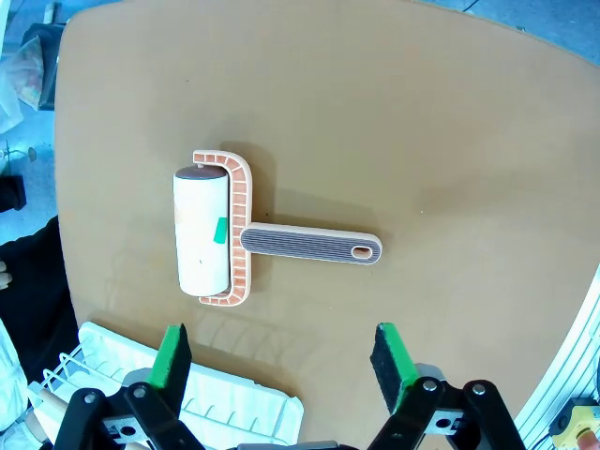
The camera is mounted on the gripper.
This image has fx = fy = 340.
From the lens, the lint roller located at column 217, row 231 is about 26 centimeters away.
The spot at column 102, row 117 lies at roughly 30 centimeters from the camera.
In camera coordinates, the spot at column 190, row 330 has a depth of 37 centimeters.
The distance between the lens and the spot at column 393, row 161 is 25 centimeters.
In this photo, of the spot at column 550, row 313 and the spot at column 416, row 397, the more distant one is the spot at column 550, row 313.
